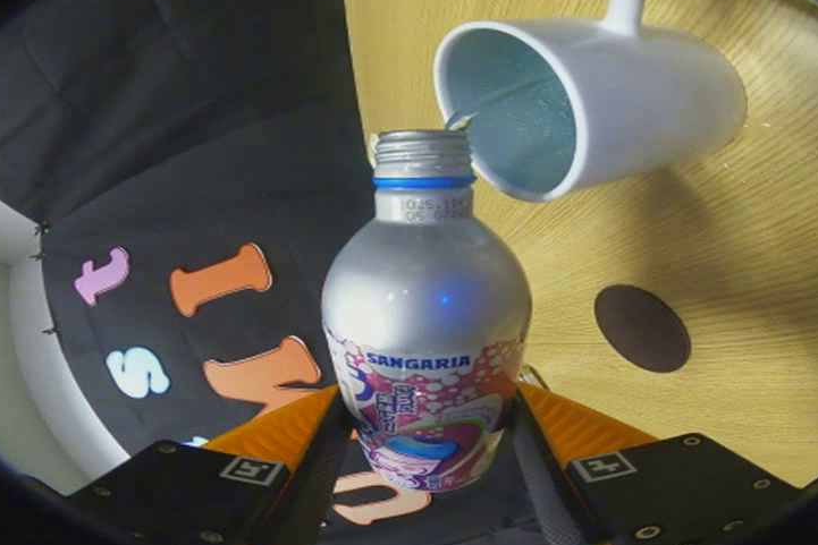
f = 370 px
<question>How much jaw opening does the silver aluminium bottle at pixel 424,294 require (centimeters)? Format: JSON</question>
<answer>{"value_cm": 5.8}</answer>
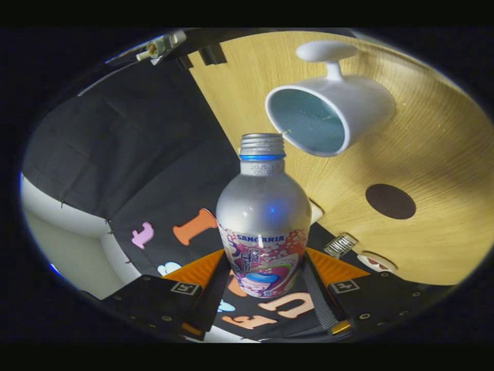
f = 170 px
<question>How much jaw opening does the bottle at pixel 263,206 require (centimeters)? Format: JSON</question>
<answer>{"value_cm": 5.8}</answer>
